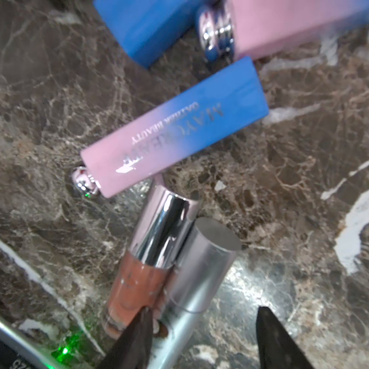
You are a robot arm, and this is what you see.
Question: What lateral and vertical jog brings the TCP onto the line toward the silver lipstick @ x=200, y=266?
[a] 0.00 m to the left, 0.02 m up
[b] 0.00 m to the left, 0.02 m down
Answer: a

